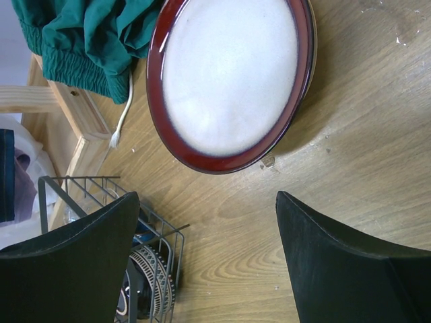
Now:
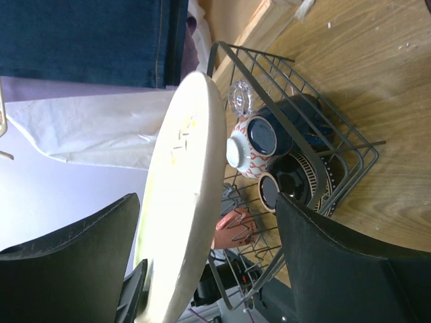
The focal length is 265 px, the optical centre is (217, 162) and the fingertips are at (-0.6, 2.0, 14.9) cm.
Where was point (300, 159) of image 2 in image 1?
[134, 257]
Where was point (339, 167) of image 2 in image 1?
[165, 248]
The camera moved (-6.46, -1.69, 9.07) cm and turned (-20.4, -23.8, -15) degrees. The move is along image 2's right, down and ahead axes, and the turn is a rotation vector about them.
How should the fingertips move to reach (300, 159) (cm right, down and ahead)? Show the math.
Same point in image 1: (134, 257)
Lens distortion: small
Without the rotation = (134, 257) rotated by (20.4, 23.8, 15) degrees = (240, 148)
Parallax in x = 240 − 300 = -60 px
Pixels from centre = 240 − 217 = 23 px
Depth = (focal length × move right − pixels from centre × move ahead) / parallax = (265 × (-6.46) − 23 × 9.07) / (-60) = (-1711.9 − 208.61) / (-60) = -1920.51 / (-60) = 32.0 cm
Right of the camera = (x − centre x) × depth / focal length = (300 − 217) × 32.0 / 265 = 10.0 cm
Down from the camera = (y − centre y) × depth / focal length = (159 − 162) × 32.0 / 265 = -0.4 cm
From the fingertips = (right, down, depth) − fingertips = (10.0, -0.4, 32.0) − (-0.6, 2.0, 14.9) = (10.6, -2.4, 17.1) cm
Between the fingers? no
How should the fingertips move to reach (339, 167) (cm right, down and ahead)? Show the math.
Same point in image 1: (165, 248)
Lens distortion: small
Without the rotation = (165, 248) rotated by (20.4, 23.8, 15) degrees = (269, 149)
Parallax in x = 269 − 339 = -70 px
Pixels from centre = 269 − 217 = 52 px
Depth = (focal length × move right − pixels from centre × move ahead) / parallax = (265 × (-6.46) − 52 × 9.07) / (-70) = (-1711.9 − 471.64) / (-70) = -2183.54 / (-70) = 31.2 cm
Right of the camera = (x − centre x) × depth / focal length = (339 − 217) × 31.2 / 265 = 14.4 cm
Down from the camera = (y − centre y) × depth / focal length = (167 − 162) × 31.2 / 265 = 0.6 cm
From the fingertips = (right, down, depth) − fingertips = (14.4, 0.6, 31.2) − (-0.6, 2.0, 14.9) = (15.0, -1.4, 16.3) cm
Between the fingers? no
